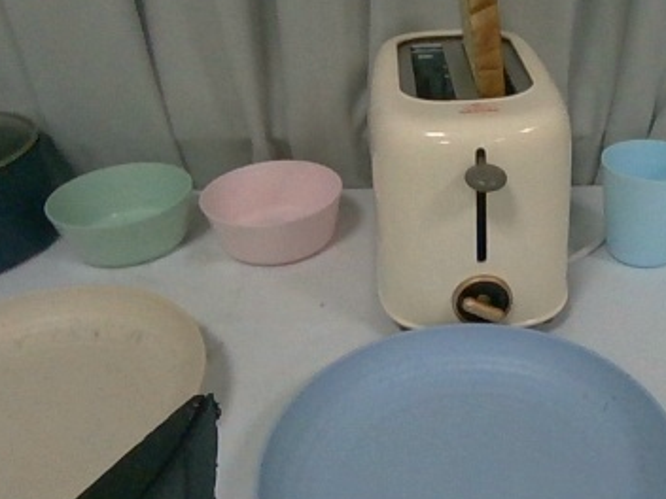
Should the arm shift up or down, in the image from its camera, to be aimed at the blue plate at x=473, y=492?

down

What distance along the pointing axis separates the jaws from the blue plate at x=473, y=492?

20.5 cm

